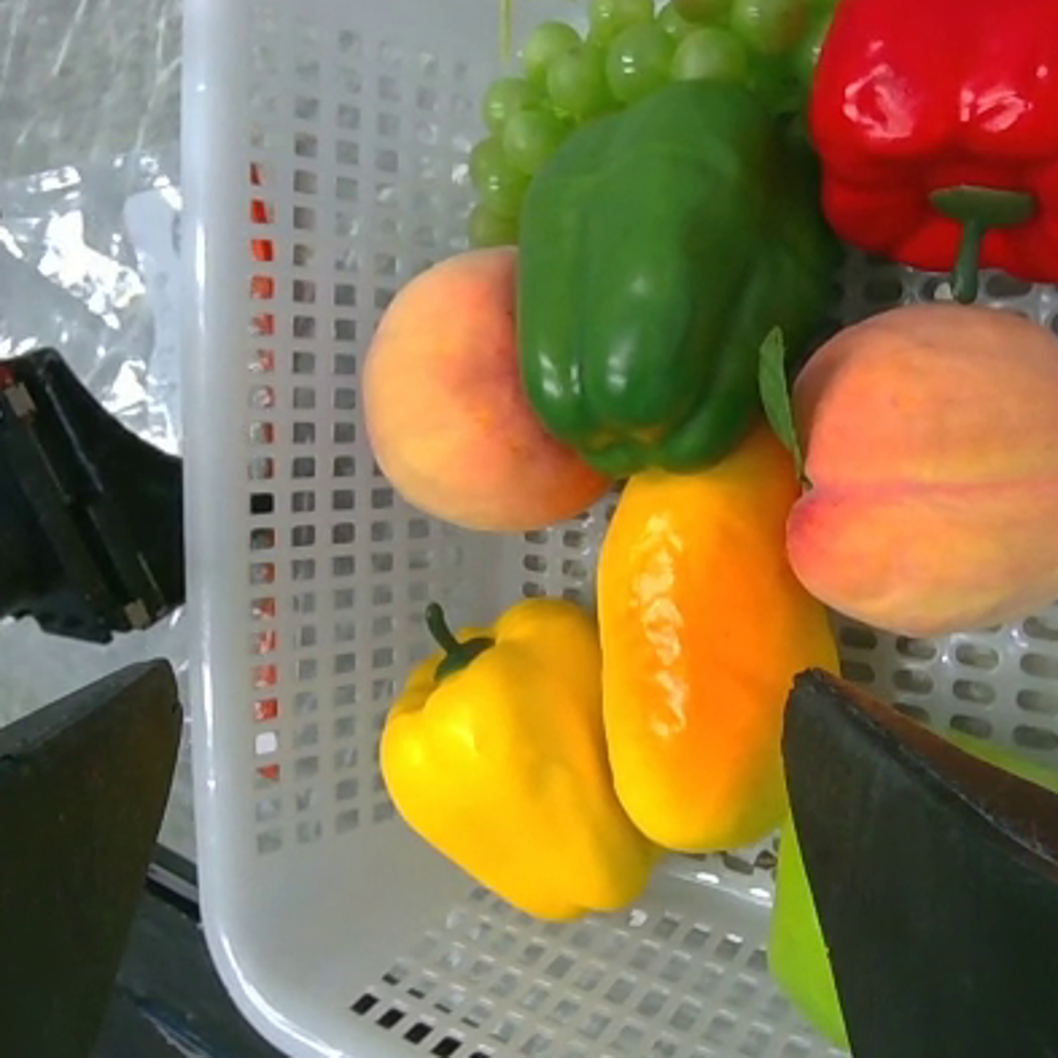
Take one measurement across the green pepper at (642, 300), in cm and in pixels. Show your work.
Physical span ~ 8.6 cm
Edges: (554, 432), (768, 115)
Span in the image = sqrt((768 - 554)**2 + (432 - 115)**2) = 382 px
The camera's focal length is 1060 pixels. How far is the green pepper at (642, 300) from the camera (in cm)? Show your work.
Distance = focal length * physical span / span in the image = 1060 * 8.6 / 382 = 23.9 cm
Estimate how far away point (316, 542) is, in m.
0.32
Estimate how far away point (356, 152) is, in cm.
31.5
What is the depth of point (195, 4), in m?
0.28
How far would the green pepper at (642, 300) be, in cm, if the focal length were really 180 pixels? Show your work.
Distance = focal length * physical span / span in the image = 180 * 8.6 / 382 = 4.1 cm
